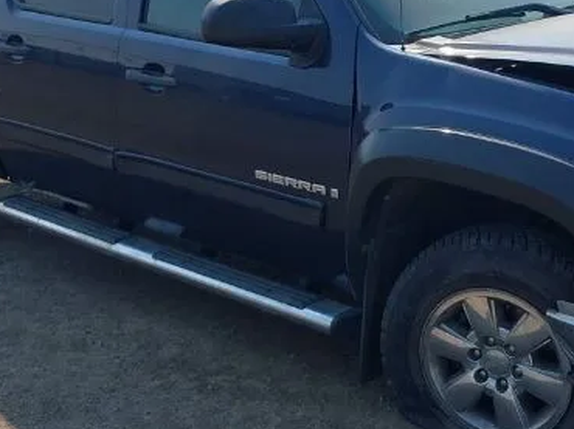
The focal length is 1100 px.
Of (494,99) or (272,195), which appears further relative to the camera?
(272,195)

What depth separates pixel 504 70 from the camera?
3411mm

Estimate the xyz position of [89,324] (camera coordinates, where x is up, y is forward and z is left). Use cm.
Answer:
(-48, 496, 87)

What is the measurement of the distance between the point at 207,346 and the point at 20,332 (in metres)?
0.83

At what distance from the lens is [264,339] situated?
476cm

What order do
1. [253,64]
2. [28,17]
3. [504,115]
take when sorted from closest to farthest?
[504,115] → [253,64] → [28,17]

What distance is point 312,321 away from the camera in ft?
13.1

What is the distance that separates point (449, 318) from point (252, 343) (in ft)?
4.18

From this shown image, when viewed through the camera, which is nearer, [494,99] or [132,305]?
[494,99]

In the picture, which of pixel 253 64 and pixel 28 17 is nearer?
pixel 253 64

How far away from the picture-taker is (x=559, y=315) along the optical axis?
10.7 feet

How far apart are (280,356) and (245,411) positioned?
1.64ft

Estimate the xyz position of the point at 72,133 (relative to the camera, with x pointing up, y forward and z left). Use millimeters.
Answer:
(360, 4947, 948)

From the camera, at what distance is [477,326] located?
3.60m

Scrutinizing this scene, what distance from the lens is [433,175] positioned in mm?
3487

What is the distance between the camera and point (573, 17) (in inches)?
161

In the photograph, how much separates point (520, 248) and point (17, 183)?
9.75ft

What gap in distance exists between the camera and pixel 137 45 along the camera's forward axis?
4.53m

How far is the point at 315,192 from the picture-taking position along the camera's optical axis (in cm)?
398

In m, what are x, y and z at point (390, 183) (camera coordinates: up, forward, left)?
(0.11, 3.72, -0.35)

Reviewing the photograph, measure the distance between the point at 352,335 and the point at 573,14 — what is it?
4.93 ft

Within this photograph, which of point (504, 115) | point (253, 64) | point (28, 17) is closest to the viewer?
point (504, 115)

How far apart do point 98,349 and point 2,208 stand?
44.9 inches
